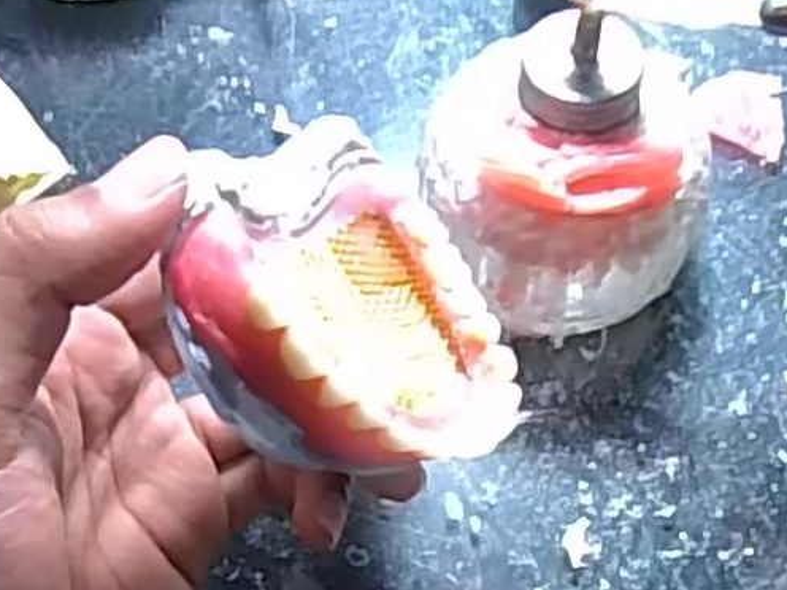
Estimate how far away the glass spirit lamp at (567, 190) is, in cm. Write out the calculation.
Opposite edges: (563, 9), (563, 339)
True size ~ 8.4 cm
Apparent size = 339 - 9 = 330 px
Focal length ~ 1060 px
Distance from the camera = focal length * true size / apparent size = 1060 * 8.4 / 330 = 27.0 cm
